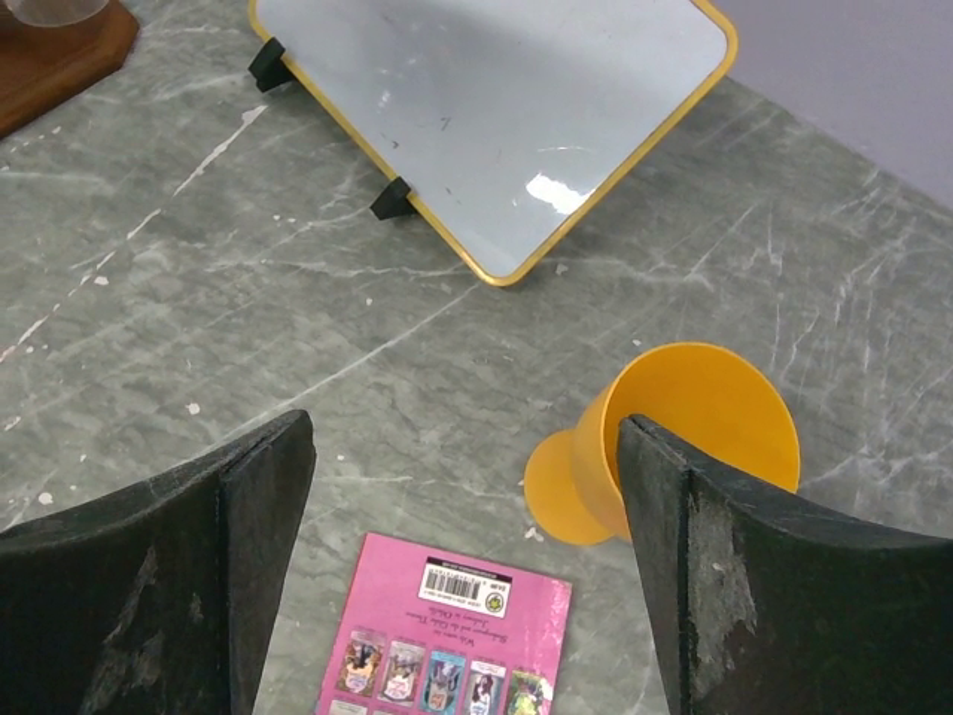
Report fingertip-to-pink booklet range. Measure in centimetres.
=> approximately 23.9 cm
